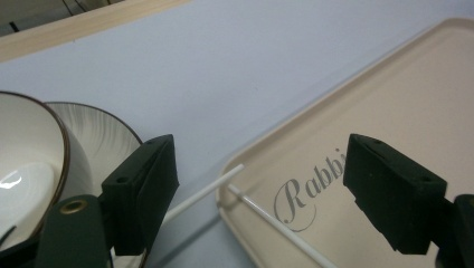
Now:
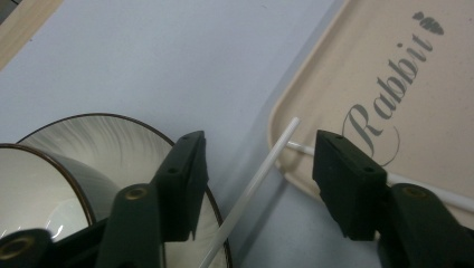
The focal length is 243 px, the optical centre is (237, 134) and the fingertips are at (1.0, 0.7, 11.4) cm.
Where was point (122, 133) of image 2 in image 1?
[110, 130]
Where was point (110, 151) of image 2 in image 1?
[92, 140]
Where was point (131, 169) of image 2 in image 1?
[102, 161]
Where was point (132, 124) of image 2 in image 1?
[122, 126]
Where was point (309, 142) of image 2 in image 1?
[249, 193]
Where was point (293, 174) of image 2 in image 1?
[227, 214]
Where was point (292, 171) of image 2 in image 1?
[227, 211]
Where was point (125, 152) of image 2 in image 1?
[104, 146]
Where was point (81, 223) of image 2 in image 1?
[38, 187]
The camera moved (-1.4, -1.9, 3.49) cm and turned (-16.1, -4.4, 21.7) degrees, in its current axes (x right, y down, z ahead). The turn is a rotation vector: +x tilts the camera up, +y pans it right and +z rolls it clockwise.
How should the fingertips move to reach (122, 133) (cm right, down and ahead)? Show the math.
In image 1: (110, 130)
Lens distortion: small
Corrected for the turn = (110, 130) rotated by (16.1, 4.4, -21.7) degrees = (125, 107)
Parallax in y = 107 - 133 = -26 px
Pixels from centre = 107 - 134 = -27 px
Depth = (focal length × move down - pixels from centre × move ahead) / parallax = (243 × (-1.9) - (-27) × 3.49) / (-26) = (-461.7 - (-94.23)) / (-26) = -367.47 / (-26) = 14.1 cm
Right of the camera = (x - centre x) × depth / focal length = (122 - 237) × 14.1 / 243 = -6.7 cm
Down from the camera = (y - centre y) × depth / focal length = (133 - 134) × 14.1 / 243 = -0.1 cm
Offset = (right, down, depth) - fingertips = (-6.7, -0.1, 14.1) - (1.0, 0.7, 11.4) = (-7.7, -0.8, 2.7) cm
Is that point where the fingertips would close? no
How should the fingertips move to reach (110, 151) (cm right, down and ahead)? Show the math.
In image 1: (92, 140)
Lens distortion: small
Corrected for the turn = (92, 140) rotated by (16.1, 4.4, -21.7) degrees = (115, 122)
Parallax in y = 122 - 151 = -29 px
Pixels from centre = 122 - 134 = -12 px
Depth = (focal length × move down - pixels from centre × move ahead) / parallax = (243 × (-1.9) - (-12) × 3.49) / (-29) = (-461.7 - (-41.88)) / (-29) = -419.82 / (-29) = 14.5 cm
Right of the camera = (x - centre x) × depth / focal length = (110 - 237) × 14.5 / 243 = -7.6 cm
Down from the camera = (y - centre y) × depth / focal length = (151 - 134) × 14.5 / 243 = 1.0 cm
Offset = (right, down, depth) - fingertips = (-7.6, 1.0, 14.5) - (1.0, 0.7, 11.4) = (-8.6, 0.3, 3.1) cm
Is that point where the fingertips would close? no
